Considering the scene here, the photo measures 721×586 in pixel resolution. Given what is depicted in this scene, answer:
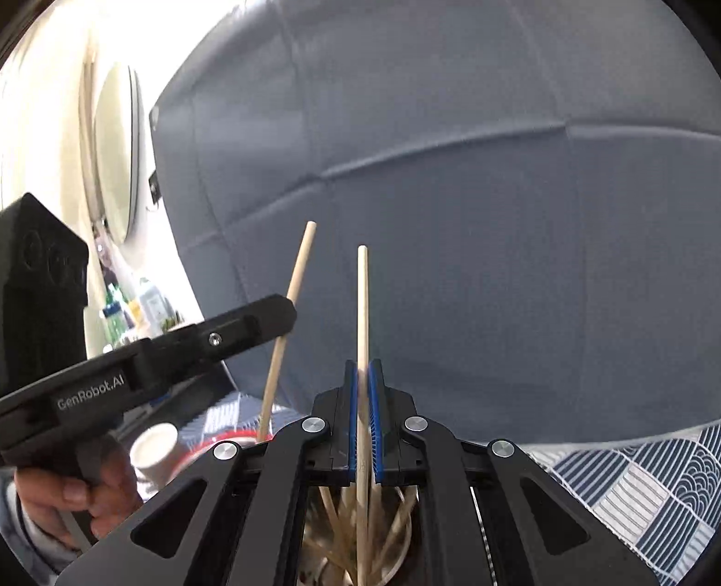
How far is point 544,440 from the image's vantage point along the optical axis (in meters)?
0.23

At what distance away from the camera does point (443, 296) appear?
23.2 centimetres

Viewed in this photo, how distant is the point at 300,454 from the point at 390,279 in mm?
199

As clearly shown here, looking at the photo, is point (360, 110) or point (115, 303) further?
point (115, 303)

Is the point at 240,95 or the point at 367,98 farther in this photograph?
the point at 240,95

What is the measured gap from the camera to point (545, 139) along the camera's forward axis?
14.3 cm

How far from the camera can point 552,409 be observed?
21.6 cm

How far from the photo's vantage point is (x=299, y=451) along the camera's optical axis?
0.213 ft

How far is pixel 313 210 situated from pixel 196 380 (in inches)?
17.31

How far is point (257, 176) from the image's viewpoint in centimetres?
27.8

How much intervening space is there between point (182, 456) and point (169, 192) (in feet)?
1.43

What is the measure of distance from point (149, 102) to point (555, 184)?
674mm

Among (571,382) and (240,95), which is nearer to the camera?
(571,382)

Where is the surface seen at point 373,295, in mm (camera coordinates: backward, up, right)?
(-267, -2, 13)

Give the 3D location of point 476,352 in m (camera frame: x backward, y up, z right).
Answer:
(-0.237, -0.053, 0.104)

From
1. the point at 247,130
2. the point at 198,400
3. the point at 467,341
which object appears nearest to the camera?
the point at 467,341

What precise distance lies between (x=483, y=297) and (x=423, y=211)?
0.08 m

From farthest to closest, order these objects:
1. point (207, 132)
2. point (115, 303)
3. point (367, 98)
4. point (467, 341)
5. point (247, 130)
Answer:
point (115, 303) > point (207, 132) > point (247, 130) > point (467, 341) > point (367, 98)

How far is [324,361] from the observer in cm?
34.4

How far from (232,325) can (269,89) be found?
261mm

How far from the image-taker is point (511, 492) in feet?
0.16

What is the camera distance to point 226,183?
1.013 ft

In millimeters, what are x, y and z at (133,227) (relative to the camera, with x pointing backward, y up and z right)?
(-558, 178, -599)
